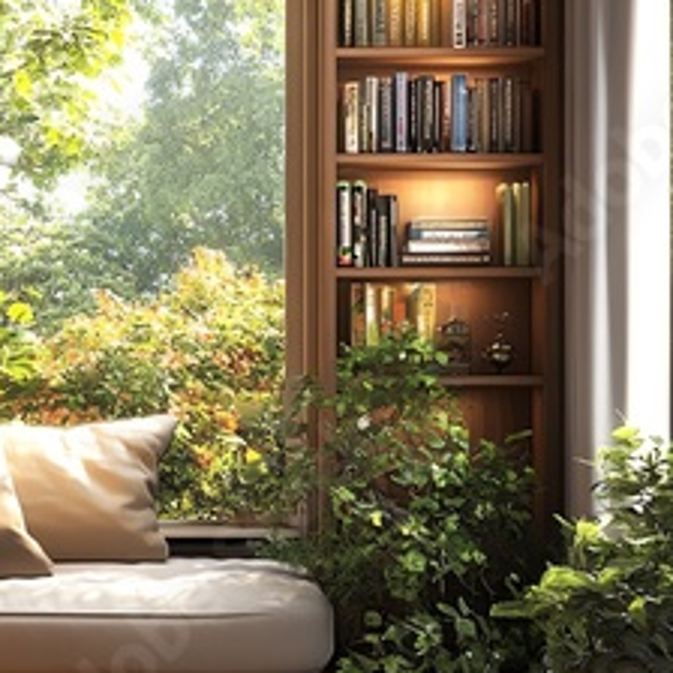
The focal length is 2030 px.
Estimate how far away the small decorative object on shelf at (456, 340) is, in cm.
596.9
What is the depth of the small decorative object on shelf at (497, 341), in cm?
596.5
